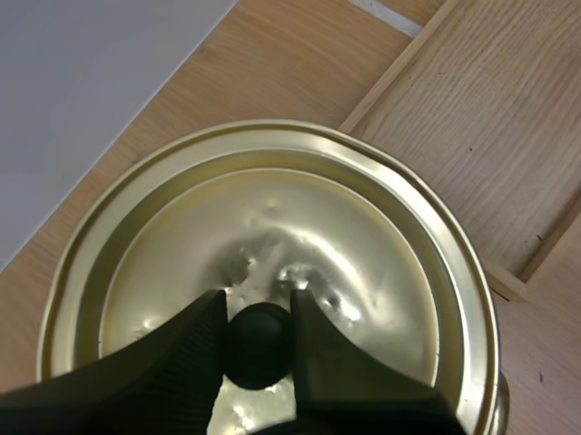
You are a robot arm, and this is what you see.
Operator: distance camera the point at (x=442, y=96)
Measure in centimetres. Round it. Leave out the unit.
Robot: 26
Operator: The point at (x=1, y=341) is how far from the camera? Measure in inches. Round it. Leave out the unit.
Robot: 11
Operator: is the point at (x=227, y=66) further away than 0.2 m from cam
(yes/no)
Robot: yes
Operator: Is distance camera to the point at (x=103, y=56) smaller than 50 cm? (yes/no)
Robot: yes
